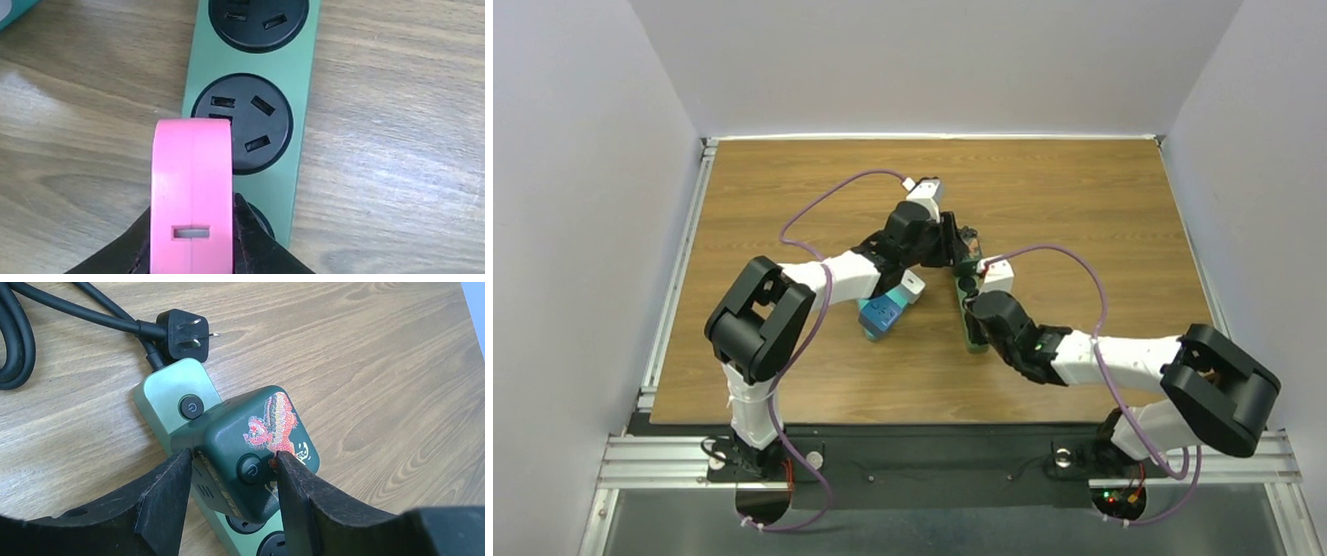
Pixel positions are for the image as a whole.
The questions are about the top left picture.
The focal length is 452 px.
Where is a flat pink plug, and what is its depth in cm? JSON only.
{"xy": [189, 179], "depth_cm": 10.0}
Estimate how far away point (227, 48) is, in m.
0.17
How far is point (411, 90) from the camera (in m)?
0.18
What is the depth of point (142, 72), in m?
0.20
